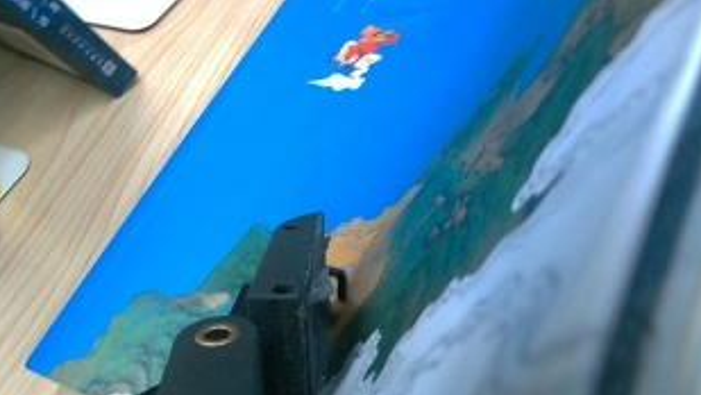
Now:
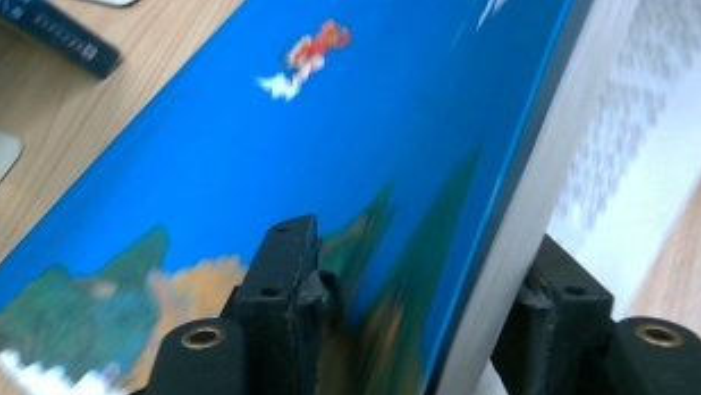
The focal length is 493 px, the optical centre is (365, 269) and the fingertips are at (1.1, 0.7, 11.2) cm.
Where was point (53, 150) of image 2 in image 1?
[64, 166]
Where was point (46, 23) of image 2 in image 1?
[70, 35]
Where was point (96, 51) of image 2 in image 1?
[114, 68]
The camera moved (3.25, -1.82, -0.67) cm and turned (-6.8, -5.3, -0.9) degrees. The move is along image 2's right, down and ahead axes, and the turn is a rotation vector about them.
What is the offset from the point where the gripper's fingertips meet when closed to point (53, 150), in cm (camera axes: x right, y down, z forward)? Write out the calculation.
Same point in image 1: (64, 166)
Lens distortion: small
With the camera's turn undone = (64, 166) rotated by (6.8, 5.3, 0.9) degrees = (117, 106)
Disparity in x = 117 - 53 = 64 px
Pixels from centre = 117 - 365 = -248 px
Depth = (focal length * move right - pixels from centre * move ahead) / disparity = (493 * 3.25 - (-248) * (-0.67)) / 64 = (1602.25 - 166.16) / 64 = 1436.09 / 64 = 22.4 cm
Right of the camera ~ -14.4 cm
Down from the camera ~ -5.4 cm
From the fingertips = (right, down, depth) - fingertips = (-14.4, -5.4, 22.4) - (1.1, 0.7, 11.2) = (-15.5, -6.1, 11.2) cm
Is that point where the fingertips would close? no
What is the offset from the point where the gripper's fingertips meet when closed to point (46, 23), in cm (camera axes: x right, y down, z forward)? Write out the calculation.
Same point in image 1: (70, 35)
Lens distortion: small
With the camera's turn undone = (70, 35) rotated by (6.8, 5.3, 0.9) degrees = (116, -31)
Disparity in x = 116 - 46 = 70 px
Pixels from centre = 116 - 365 = -249 px
Depth = (focal length * move right - pixels from centre * move ahead) / disparity = (493 * 3.25 - (-249) * (-0.67)) / 70 = (1602.25 - 166.83) / 70 = 1435.42 / 70 = 20.5 cm
Right of the camera ~ -13.5 cm
Down from the camera ~ -10.4 cm
From the fingertips = (right, down, depth) - fingertips = (-13.5, -10.4, 20.5) - (1.1, 0.7, 11.2) = (-14.6, -11.1, 9.3) cm
Is that point where the fingertips would close? no
